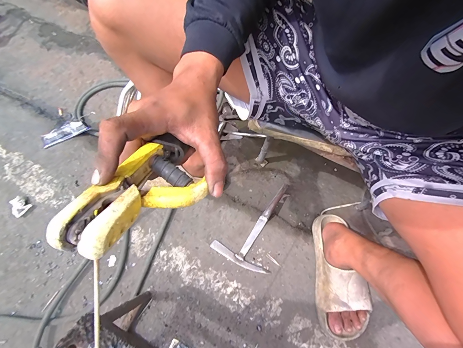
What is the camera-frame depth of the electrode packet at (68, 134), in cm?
82.6
